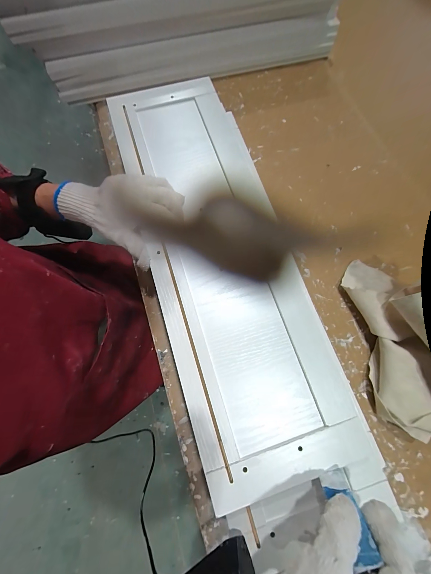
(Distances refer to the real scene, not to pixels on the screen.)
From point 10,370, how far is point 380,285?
45.9cm

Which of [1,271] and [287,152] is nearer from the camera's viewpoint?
[1,271]

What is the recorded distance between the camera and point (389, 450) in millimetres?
302

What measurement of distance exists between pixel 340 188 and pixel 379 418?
38.5cm

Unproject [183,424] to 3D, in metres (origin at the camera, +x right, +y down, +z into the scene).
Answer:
(-0.046, 0.196, 0.312)

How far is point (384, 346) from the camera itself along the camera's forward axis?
0.310 meters

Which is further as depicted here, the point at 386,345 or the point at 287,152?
the point at 287,152

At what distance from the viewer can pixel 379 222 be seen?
397 millimetres

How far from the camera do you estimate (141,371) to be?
1.536 feet

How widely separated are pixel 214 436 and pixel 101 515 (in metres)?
1.149

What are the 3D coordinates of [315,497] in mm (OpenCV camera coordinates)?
(109, 229, 238)

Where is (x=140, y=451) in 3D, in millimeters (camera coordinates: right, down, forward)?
(-336, 733, 974)

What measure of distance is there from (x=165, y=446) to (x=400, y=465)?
970 mm

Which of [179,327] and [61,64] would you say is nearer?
[179,327]

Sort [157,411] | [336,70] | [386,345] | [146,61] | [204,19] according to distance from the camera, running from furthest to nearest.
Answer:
[157,411] > [336,70] > [146,61] > [204,19] > [386,345]

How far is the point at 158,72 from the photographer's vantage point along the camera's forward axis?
0.445 meters

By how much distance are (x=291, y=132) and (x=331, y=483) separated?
1.830 feet

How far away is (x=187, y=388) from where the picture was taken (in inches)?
9.82

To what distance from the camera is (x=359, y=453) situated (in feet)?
0.771

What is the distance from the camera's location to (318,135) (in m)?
0.438

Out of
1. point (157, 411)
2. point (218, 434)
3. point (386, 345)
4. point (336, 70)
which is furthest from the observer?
point (157, 411)

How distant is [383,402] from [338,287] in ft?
0.564

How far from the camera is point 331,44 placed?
47.5cm
